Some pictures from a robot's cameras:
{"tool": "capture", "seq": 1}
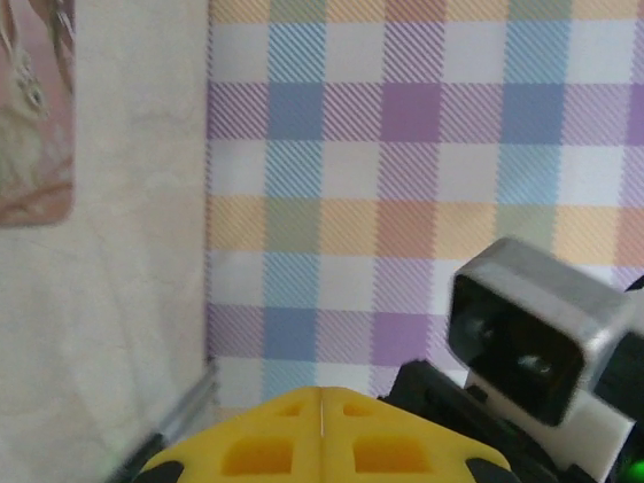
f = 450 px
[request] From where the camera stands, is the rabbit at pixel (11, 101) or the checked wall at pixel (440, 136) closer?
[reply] the rabbit
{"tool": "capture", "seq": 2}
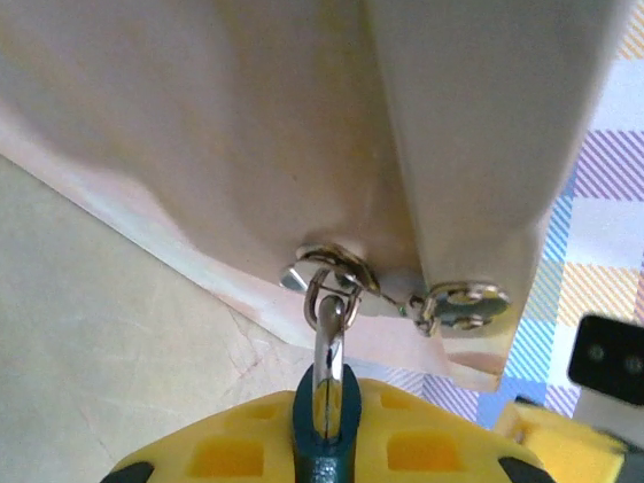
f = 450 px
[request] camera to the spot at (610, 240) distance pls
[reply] 59.0 cm
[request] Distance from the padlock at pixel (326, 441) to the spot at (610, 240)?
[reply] 64.7 cm
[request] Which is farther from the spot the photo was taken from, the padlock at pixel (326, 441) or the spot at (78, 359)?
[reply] the spot at (78, 359)
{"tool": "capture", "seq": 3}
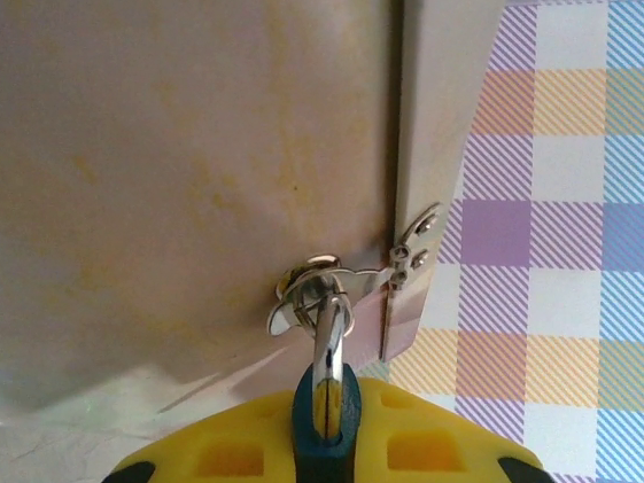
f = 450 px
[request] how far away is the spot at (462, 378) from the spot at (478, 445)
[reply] 57.9 cm
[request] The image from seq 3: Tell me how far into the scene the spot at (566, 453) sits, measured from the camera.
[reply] 57.7 cm
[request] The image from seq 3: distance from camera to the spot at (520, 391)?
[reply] 58.9 cm
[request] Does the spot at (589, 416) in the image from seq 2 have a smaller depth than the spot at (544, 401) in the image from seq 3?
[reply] yes
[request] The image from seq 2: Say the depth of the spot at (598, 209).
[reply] 59.2 cm
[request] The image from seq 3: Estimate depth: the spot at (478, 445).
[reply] 6.7 cm
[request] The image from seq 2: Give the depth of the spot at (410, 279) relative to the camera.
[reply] 7.8 cm
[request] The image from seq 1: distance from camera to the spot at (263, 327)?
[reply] 73.1 cm
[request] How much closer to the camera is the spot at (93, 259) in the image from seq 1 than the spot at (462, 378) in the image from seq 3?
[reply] 21.4 cm
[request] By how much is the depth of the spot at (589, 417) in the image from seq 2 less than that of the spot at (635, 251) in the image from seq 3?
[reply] 33.2 cm
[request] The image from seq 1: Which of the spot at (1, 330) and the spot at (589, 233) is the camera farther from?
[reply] the spot at (589, 233)
